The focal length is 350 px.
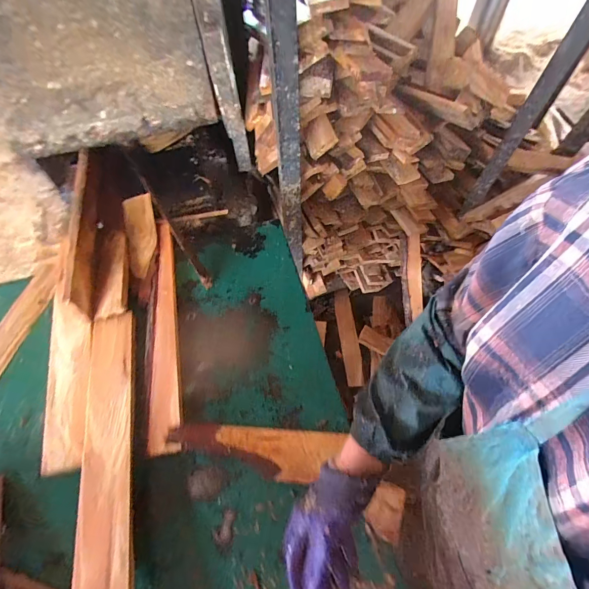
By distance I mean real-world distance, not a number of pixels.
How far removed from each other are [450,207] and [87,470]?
1270 millimetres

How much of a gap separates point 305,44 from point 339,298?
1033mm

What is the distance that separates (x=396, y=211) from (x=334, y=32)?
59.7 cm

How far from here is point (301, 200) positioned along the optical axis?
3.300 feet

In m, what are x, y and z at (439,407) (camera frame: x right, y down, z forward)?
(0.165, 0.128, 0.392)

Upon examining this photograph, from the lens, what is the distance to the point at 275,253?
2.566ft

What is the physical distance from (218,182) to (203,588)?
2.989ft

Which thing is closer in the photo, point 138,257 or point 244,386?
point 244,386

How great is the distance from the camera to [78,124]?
763 mm

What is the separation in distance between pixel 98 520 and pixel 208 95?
829mm

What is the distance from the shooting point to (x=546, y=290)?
8.01 inches

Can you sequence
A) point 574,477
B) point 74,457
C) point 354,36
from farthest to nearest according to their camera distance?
point 354,36
point 74,457
point 574,477

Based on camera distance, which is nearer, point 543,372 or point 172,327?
point 543,372

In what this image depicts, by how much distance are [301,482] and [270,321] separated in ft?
0.97

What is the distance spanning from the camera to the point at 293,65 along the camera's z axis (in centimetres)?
65.6

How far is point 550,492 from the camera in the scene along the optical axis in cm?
20.2

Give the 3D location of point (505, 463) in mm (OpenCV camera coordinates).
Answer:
(145, 116, 238)

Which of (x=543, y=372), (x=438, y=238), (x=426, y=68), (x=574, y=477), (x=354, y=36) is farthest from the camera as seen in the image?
(x=426, y=68)

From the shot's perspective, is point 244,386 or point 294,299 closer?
point 244,386

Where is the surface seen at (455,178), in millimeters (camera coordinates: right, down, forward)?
(534, -386, 1148)

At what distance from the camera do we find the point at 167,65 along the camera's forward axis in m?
0.71

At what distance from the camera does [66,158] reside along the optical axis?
0.80m

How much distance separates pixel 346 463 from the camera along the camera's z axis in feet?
1.25
